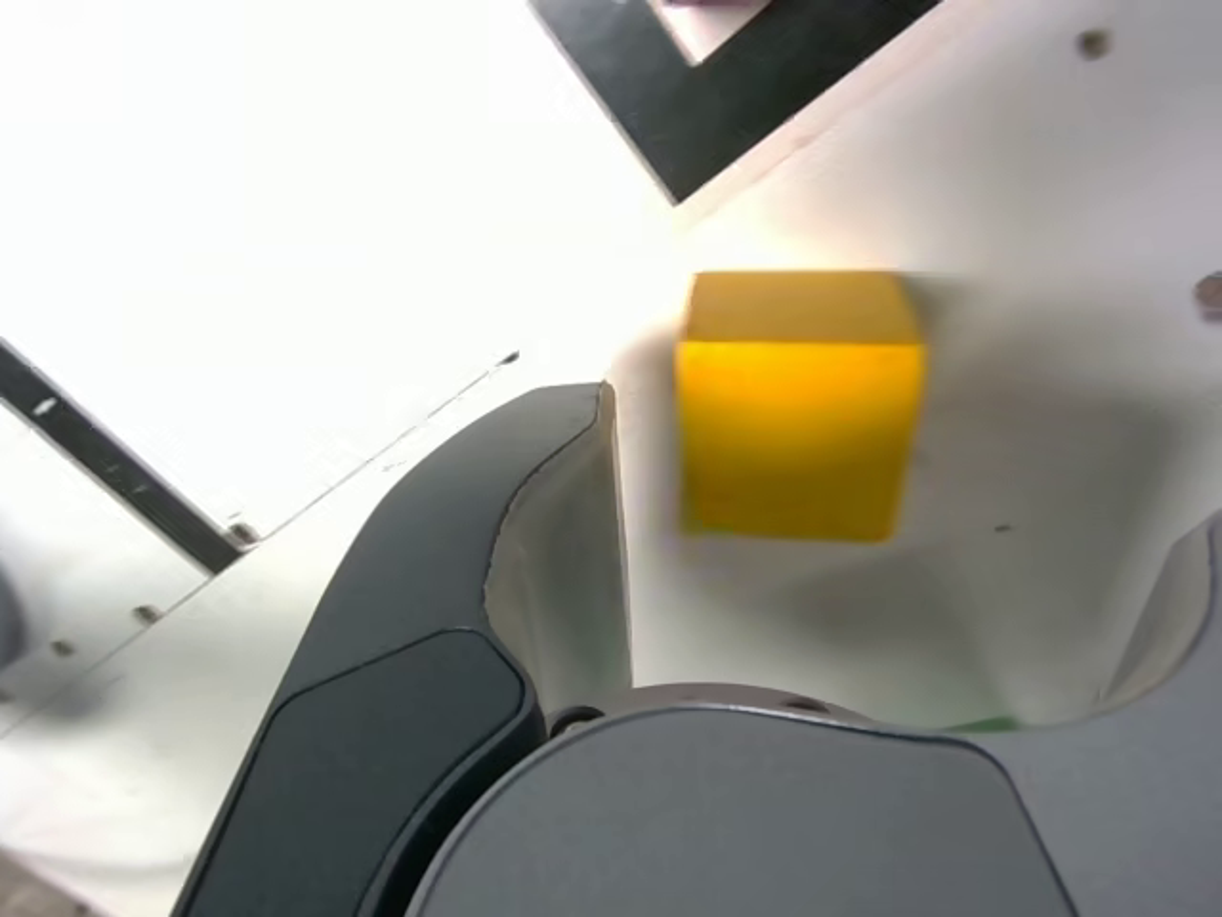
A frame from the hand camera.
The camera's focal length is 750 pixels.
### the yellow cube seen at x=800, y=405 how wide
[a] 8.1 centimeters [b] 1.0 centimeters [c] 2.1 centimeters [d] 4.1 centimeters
d

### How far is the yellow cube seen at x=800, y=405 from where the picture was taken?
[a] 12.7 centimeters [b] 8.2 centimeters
a

